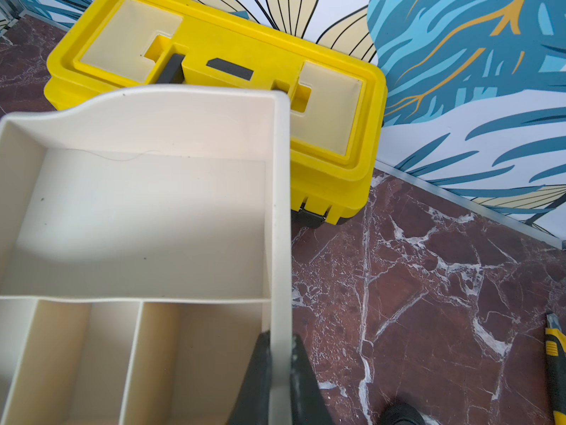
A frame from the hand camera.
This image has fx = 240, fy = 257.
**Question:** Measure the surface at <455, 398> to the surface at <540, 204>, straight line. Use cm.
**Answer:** 34.0 cm

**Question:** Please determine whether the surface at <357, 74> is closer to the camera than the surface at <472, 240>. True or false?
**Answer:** True

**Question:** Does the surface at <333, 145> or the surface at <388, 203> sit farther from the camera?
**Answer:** The surface at <388, 203>

